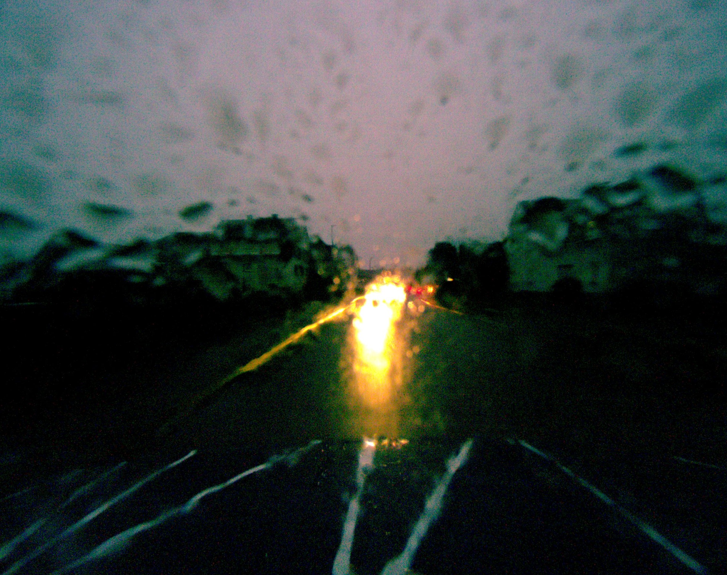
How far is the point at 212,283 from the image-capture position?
28.9m

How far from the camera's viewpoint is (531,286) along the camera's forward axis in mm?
25874

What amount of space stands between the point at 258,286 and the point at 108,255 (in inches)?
974

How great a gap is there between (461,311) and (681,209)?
14.0 metres

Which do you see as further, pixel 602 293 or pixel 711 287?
pixel 711 287

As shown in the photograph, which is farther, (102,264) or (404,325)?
(102,264)

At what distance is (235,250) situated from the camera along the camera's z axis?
33.5 metres

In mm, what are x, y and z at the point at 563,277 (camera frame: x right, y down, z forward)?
(15150, -700, 22019)

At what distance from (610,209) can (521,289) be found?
10.8m

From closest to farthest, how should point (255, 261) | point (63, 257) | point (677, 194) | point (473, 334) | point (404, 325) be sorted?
point (473, 334), point (404, 325), point (677, 194), point (255, 261), point (63, 257)

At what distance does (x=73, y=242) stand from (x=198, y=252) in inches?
673

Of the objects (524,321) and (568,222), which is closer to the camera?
(524,321)

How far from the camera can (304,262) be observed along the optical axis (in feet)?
124

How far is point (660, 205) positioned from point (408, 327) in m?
17.5

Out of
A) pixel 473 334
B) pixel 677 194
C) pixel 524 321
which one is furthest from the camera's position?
pixel 677 194

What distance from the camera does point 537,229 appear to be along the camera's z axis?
2478cm

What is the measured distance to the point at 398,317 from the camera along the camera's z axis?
1627 centimetres

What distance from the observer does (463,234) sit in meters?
52.1

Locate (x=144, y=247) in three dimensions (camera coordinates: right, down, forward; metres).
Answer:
(-40.68, -7.40, 56.22)

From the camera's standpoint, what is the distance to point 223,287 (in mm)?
28804

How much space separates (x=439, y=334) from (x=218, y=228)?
1371 inches

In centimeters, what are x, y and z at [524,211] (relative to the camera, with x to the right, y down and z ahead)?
(1475, -689, 2674)

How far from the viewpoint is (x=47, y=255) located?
36027 millimetres
